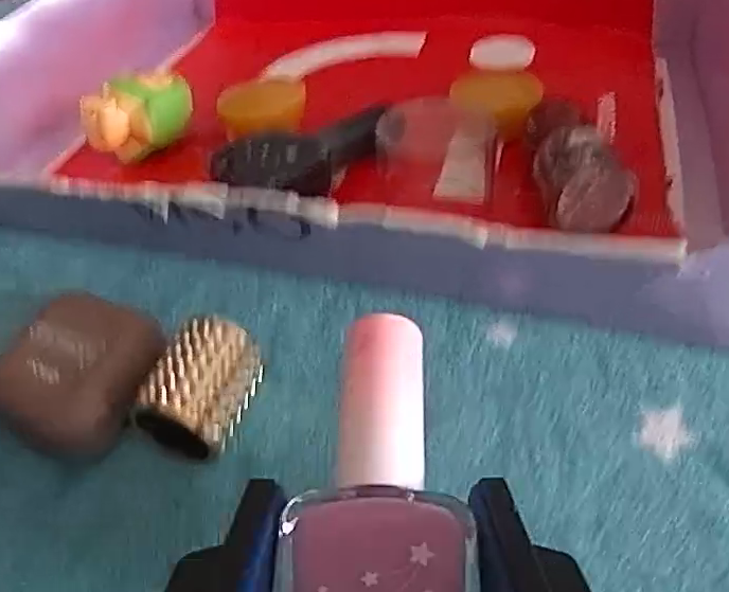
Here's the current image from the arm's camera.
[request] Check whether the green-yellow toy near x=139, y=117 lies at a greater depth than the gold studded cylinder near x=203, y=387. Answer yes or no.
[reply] yes
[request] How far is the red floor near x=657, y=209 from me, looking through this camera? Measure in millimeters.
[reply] 210 millimeters
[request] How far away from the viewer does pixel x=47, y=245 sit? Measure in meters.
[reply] 0.234 meters
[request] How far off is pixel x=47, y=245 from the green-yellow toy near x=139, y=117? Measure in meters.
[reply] 0.062 meters
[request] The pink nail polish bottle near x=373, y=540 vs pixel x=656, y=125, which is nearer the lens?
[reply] the pink nail polish bottle near x=373, y=540
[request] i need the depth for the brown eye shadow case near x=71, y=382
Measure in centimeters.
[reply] 16.0 centimeters
